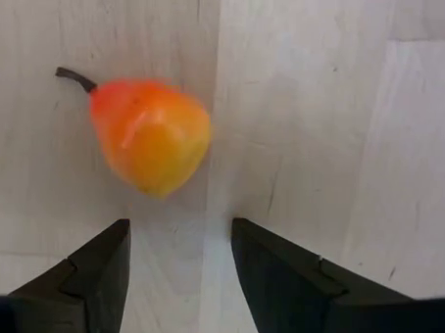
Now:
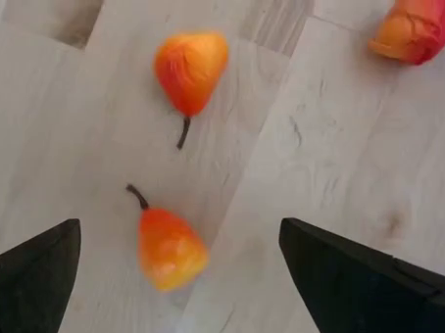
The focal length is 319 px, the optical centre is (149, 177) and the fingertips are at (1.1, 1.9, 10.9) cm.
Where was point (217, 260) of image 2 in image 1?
[228, 118]
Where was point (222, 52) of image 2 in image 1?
out of view
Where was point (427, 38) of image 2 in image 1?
out of view
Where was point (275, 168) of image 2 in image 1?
out of view
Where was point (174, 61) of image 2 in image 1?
out of view
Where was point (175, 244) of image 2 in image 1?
[151, 115]
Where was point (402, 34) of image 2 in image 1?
out of view
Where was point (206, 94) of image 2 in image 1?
out of view
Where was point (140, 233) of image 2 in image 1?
[95, 123]
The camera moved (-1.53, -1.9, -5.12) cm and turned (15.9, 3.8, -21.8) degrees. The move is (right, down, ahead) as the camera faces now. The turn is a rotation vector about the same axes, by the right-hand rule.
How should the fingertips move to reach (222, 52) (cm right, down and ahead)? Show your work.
Same point in image 1: out of view, so can't triangulate
Estimated depth ≈ 12.8 cm
Right of the camera = (x − centre x) × depth ÷ focal length = (222 − 149) × 12.8 ÷ 319 = 2.9 cm
Down from the camera = (y − centre y) × depth ÷ focal length = (52 − 177) × 12.8 ÷ 319 = -5.0 cm
Offset = (right, down, depth) − fingertips = (2.9, -5.0, 12.8) − (1.1, 1.9, 10.9) = (1.8, -6.9, 1.9) cm
Between the fingers? no
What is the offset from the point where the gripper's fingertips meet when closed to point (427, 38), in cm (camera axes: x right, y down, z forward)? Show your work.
Same point in image 1: out of view, so can't triangulate
Estimated depth ≈ 11.9 cm
Right of the camera ≈ 10.5 cm
Down from the camera ≈ -5.3 cm
Offset = (right, down, depth) − fingertips = (10.5, -5.3, 11.9) − (1.1, 1.9, 10.9) = (9.4, -7.2, 1.0) cm
Between the fingers? no
